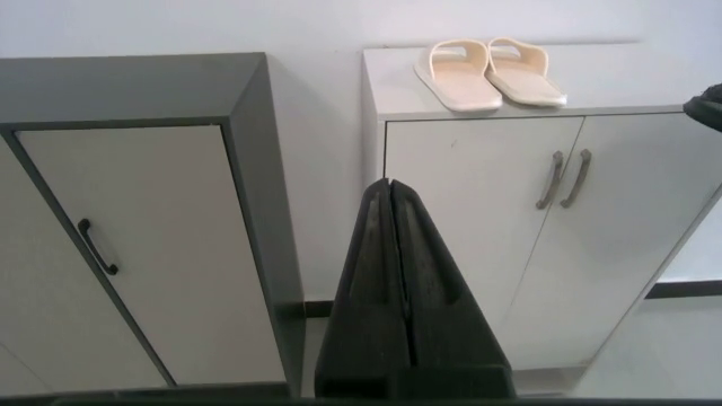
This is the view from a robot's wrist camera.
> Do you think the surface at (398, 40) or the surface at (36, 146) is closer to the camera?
surface at (36, 146)
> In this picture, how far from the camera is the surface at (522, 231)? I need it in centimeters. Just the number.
52
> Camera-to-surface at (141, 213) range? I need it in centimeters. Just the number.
46
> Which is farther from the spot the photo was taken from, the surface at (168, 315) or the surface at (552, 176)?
surface at (168, 315)
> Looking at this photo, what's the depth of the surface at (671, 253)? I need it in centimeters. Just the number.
57
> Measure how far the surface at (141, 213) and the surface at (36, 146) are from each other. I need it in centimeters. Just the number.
13
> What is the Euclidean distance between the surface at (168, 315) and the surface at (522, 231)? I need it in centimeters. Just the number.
56
